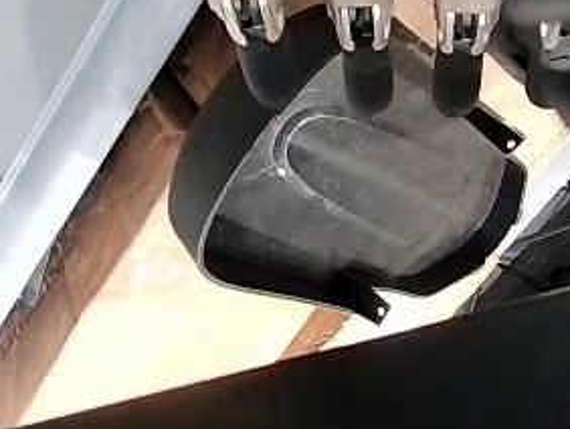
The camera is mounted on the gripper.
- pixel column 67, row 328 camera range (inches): 13.9
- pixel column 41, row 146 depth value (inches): 11.8
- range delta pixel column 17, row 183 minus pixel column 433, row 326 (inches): 7.1
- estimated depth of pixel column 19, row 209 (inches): 12.4
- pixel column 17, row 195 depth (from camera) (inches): 12.3
